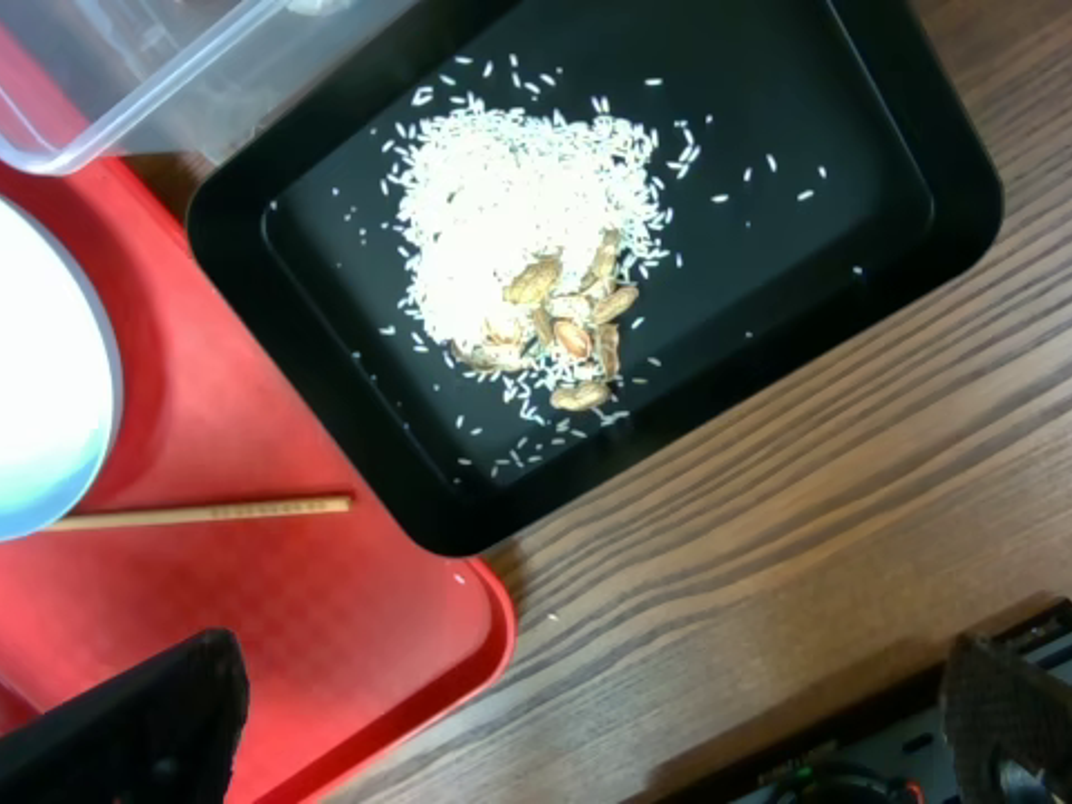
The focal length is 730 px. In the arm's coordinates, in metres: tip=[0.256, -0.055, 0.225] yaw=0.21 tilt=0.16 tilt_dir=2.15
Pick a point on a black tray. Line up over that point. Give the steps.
Black tray: pixel (814, 79)
Going straight down, the gripper lands at: (626, 333)
Gap right in the image ≈ 0.072 m
Gap up in the image ≈ 0.103 m
Image right, in the arm's axes = (cos(yaw), sin(yaw)) = (cos(0.21), sin(0.21)) = (0.978, 0.208)
Image up, in the arm's axes = (-sin(yaw), cos(yaw)) = (-0.208, 0.978)
Move = gap right × image right + gap up × image up = 0.072 × (0.978, 0.208) + 0.103 × (-0.208, 0.978) = (0.049, 0.116) m
Goal = tip + move = (0.256, -0.055) + (0.049, 0.116) = (0.305, 0.061) m
Distance to move = √(0.049² + 0.116²) = 0.126 m
Lined up to begin with (within 0.02 m)? 0.126 ≥ 0.02, so no
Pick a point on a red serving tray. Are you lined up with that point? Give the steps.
Red serving tray: pixel (371, 624)
Going straight down, the gripper lands at: (626, 333)
Gap right in the image ≈ -0.130 m
Gap up in the image ≈ -0.156 m
Image right, in the arm's axes = (cos(yaw), sin(yaw)) = (cos(0.21), sin(0.21)) = (0.978, 0.208)
Image up, in the arm's axes = (-sin(yaw), cos(yaw)) = (-0.208, 0.978)
Move = gap right × image right + gap up × image up = -0.130 × (0.978, 0.208) + (-0.156) × (-0.208, 0.978) = (-0.095, -0.180) m
Goal = tip + move = (0.256, -0.055) + (-0.095, -0.180) = (0.161, -0.235) m
Distance to move = √((-0.095)² + (-0.180)²) = 0.204 m
Lined up (within 0.02 m)? 0.204 ≥ 0.02, so no
